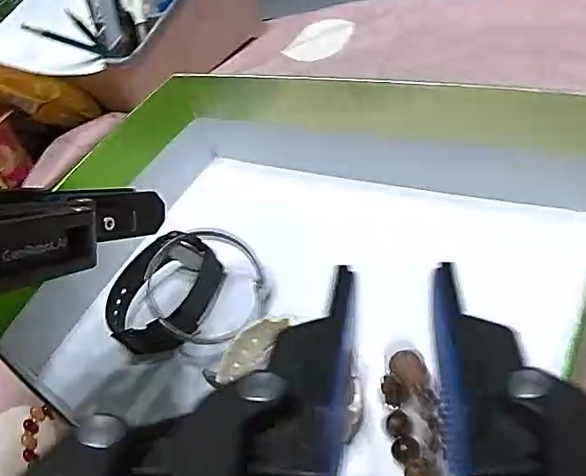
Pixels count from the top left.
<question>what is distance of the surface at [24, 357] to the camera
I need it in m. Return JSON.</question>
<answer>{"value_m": 0.294}</answer>
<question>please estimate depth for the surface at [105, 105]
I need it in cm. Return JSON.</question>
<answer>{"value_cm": 50.4}</answer>
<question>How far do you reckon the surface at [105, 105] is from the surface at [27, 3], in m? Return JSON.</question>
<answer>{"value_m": 0.174}</answer>
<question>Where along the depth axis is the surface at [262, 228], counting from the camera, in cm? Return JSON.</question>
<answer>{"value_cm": 32.5}</answer>
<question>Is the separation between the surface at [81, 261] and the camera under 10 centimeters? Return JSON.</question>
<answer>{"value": false}</answer>
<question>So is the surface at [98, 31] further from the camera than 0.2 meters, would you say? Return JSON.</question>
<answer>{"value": true}</answer>
